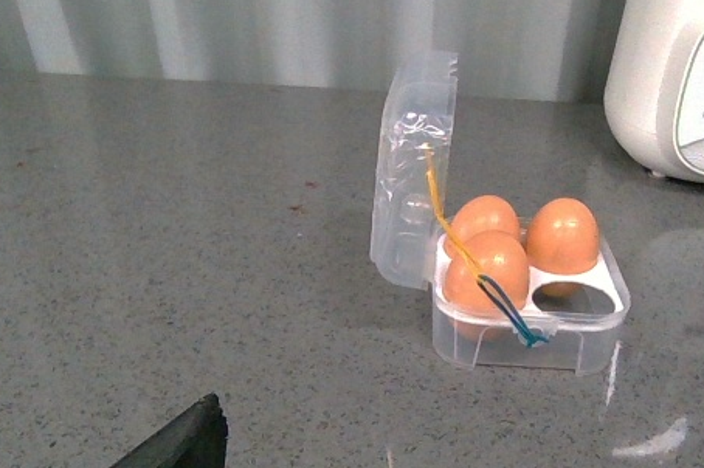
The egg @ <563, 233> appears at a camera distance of 33.4 cm.
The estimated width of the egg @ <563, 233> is 3.9 cm.
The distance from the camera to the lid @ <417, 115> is 26.0 cm.
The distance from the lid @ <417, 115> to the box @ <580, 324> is 12.7 cm.
